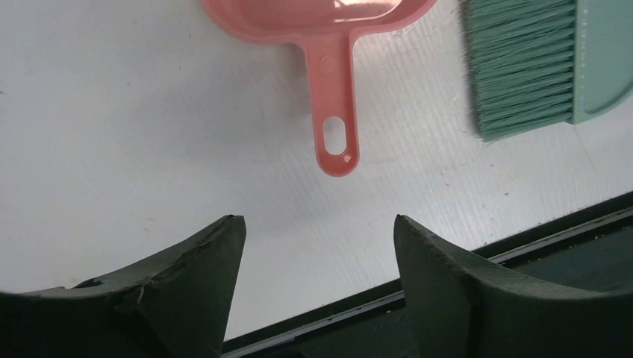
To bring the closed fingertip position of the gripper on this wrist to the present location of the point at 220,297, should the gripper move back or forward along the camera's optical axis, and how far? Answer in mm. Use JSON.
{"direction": "back", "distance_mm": 30}

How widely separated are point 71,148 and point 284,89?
6.50 inches

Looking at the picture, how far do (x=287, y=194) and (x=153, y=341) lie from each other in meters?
0.183

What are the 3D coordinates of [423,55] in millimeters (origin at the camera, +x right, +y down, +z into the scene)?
(68, -84, 213)

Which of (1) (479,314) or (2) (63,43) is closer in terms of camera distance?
(1) (479,314)

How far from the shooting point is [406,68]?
21.6 centimetres

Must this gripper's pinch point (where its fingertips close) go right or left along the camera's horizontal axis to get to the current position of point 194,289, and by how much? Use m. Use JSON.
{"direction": "left", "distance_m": 0.036}

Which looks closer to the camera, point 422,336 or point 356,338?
point 422,336

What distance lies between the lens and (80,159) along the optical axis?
240 millimetres

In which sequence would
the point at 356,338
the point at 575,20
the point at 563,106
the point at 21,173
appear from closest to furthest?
the point at 575,20 < the point at 563,106 < the point at 21,173 < the point at 356,338

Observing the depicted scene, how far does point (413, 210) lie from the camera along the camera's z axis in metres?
0.260

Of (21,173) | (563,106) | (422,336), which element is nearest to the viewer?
(422,336)

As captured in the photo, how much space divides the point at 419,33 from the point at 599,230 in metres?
0.234

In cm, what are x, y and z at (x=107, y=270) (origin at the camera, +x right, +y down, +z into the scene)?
(-18.8, 7.7, 28.2)

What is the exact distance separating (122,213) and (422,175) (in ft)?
0.787

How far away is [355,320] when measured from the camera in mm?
313

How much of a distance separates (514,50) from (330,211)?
0.169 meters

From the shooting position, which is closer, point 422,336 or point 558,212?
point 422,336

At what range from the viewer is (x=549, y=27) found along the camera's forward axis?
204 millimetres

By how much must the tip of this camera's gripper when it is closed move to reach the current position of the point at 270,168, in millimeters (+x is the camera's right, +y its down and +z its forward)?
(-36, -30, 95)

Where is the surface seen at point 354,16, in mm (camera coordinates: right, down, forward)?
(21, -103, 200)

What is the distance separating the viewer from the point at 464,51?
21.2 cm

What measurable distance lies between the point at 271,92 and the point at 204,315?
15.8cm

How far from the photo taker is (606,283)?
294 millimetres

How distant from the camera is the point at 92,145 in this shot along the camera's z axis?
236 mm

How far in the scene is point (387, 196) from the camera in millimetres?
255

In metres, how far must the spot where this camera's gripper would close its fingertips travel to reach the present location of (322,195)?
0.105
